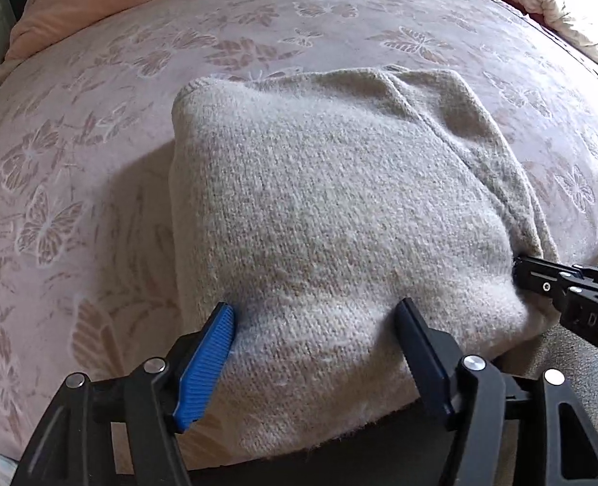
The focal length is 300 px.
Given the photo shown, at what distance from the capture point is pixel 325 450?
0.151 meters

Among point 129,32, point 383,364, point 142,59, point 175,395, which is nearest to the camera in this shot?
point 175,395

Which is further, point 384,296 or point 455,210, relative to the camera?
point 455,210

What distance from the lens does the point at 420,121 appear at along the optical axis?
0.561 feet

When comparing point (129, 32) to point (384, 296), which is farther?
point (129, 32)

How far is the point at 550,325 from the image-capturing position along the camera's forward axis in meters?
0.138

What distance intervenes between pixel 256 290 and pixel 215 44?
39.7 centimetres

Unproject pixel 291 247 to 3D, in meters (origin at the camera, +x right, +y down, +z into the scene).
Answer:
(-0.003, 0.002, 0.123)

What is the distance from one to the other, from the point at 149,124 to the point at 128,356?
0.746 ft

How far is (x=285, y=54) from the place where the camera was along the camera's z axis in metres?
0.326

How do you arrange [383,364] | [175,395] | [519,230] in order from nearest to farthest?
[175,395]
[383,364]
[519,230]

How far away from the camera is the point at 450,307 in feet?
0.385

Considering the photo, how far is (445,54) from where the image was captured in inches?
13.49

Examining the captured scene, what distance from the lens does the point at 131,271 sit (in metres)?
0.191

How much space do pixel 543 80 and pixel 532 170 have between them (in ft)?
1.043

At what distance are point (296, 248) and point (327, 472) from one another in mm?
141

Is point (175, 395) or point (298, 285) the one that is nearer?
point (175, 395)

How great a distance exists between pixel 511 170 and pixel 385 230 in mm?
114

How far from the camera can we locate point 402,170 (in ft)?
0.487

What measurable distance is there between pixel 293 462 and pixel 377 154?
189 mm

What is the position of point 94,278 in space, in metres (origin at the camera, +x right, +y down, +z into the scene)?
(-0.155, 0.029, 0.188)

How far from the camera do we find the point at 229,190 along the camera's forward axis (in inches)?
5.55

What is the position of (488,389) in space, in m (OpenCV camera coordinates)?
(0.044, 0.036, 0.055)
